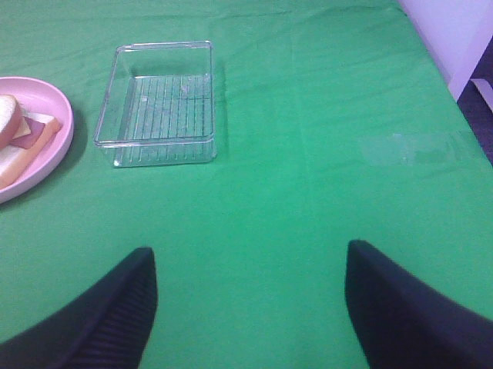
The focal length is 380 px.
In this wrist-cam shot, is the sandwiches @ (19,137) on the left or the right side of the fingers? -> Left
